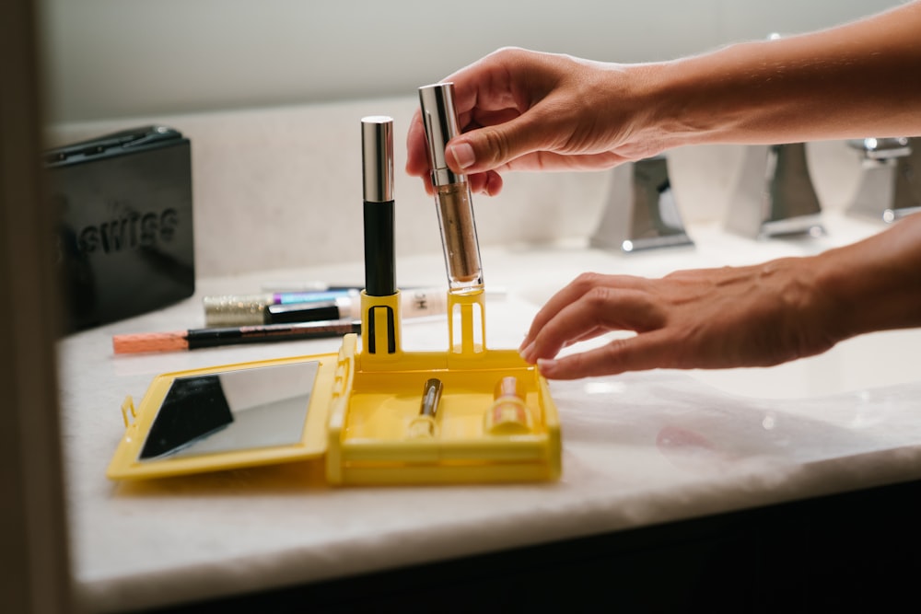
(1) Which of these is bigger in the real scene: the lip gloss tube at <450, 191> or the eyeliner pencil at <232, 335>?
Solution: That's the eyeliner pencil.
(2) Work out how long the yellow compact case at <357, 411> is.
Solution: 196 mm.
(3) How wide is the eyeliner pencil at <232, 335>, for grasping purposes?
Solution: It's about 9 mm across.
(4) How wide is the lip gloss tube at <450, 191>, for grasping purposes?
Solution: Something like 16 mm.
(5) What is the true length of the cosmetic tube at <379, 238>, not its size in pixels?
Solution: It's about 117 mm long.
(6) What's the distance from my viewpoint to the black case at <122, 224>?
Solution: I'd estimate 878 mm.
